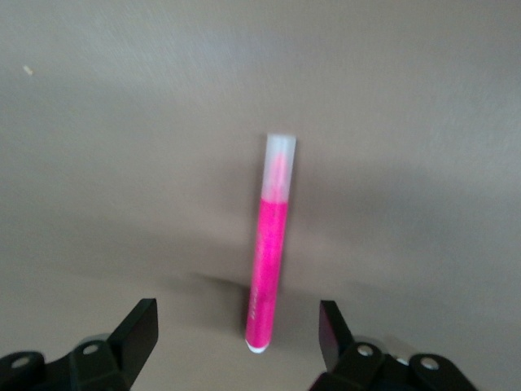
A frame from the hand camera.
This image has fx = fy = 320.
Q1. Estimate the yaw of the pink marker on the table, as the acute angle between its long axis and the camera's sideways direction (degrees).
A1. About 84 degrees

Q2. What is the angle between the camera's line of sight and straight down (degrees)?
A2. About 14 degrees

